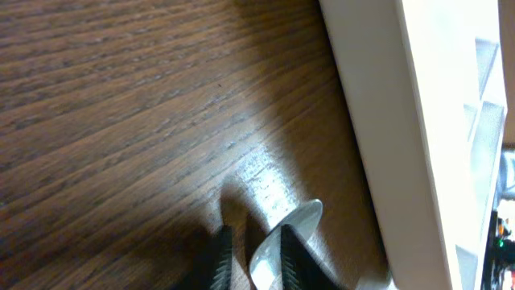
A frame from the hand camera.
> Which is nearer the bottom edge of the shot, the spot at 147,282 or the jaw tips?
The spot at 147,282 is nearer the bottom of the shot than the jaw tips.
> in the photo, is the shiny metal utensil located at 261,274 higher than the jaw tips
No.
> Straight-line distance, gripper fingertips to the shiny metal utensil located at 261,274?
The shiny metal utensil located at 261,274 lies roughly 25 mm from the fingertips.
